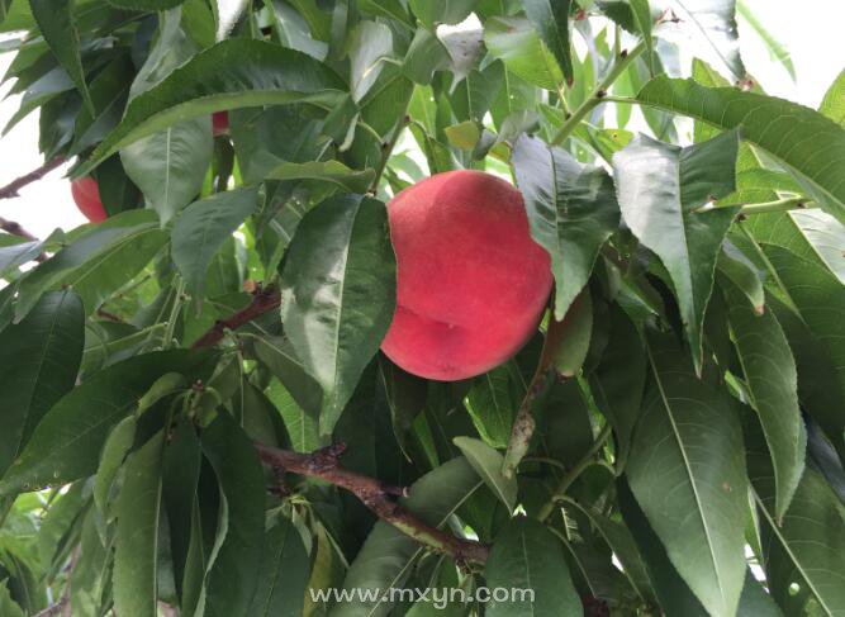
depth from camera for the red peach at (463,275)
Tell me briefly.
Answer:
The red peach at (463,275) sits 55 centimetres from the camera.
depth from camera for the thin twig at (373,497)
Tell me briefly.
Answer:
The thin twig at (373,497) sits 61 centimetres from the camera.
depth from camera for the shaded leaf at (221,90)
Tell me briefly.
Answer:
The shaded leaf at (221,90) sits 53 centimetres from the camera.
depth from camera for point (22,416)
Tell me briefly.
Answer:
Point (22,416) sits 60 centimetres from the camera.
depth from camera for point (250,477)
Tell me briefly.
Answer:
Point (250,477) sits 58 centimetres from the camera.
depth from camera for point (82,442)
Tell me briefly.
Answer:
Point (82,442) sits 58 centimetres from the camera.
